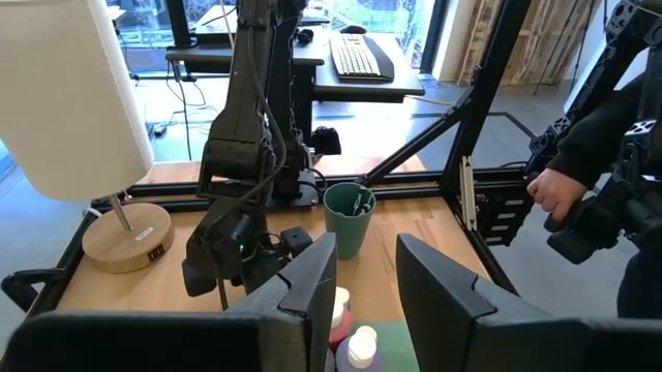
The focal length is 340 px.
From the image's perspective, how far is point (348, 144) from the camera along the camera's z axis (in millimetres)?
2491

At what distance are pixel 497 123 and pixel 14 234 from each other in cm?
337.2

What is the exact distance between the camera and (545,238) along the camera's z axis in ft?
6.135

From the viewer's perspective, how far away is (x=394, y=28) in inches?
132.25

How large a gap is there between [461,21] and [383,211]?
3105 millimetres

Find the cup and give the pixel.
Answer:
[349,216]

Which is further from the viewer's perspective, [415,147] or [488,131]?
[488,131]

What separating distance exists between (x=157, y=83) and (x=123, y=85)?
9.512 ft

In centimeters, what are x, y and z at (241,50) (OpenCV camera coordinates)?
(-10.7, -16.1, 38.5)

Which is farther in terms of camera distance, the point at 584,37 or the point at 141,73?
the point at 584,37

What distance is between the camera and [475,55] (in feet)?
10.786

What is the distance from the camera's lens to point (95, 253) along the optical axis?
545 millimetres

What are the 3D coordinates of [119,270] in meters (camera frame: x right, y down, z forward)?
(-0.356, 0.134, 0.550)

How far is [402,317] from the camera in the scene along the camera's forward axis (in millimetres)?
528

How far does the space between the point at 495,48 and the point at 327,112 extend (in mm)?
2381

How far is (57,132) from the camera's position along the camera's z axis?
38.6 cm

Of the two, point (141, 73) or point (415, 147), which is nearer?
point (415, 147)

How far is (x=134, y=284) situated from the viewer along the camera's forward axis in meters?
0.541

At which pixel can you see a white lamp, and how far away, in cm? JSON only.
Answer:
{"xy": [72, 103], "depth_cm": 37.5}
